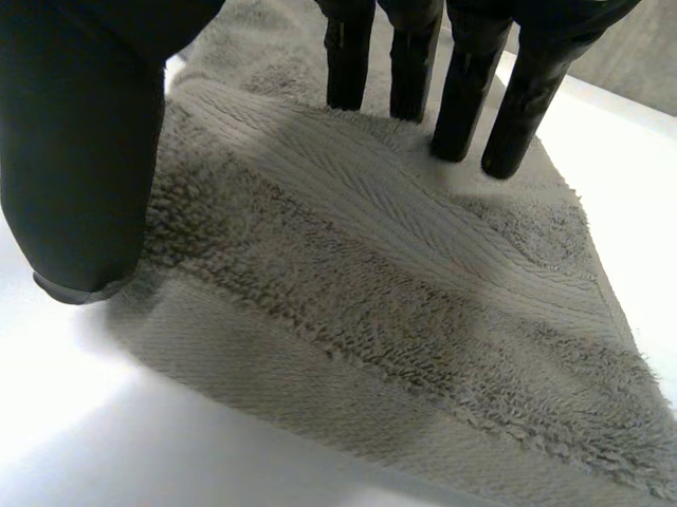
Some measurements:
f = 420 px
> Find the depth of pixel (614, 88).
577 mm
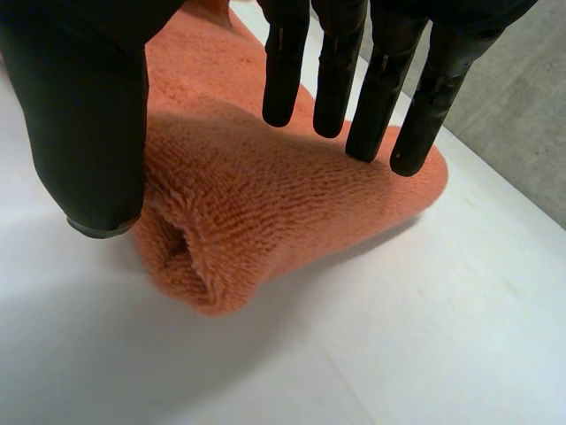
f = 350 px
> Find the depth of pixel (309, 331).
143 mm
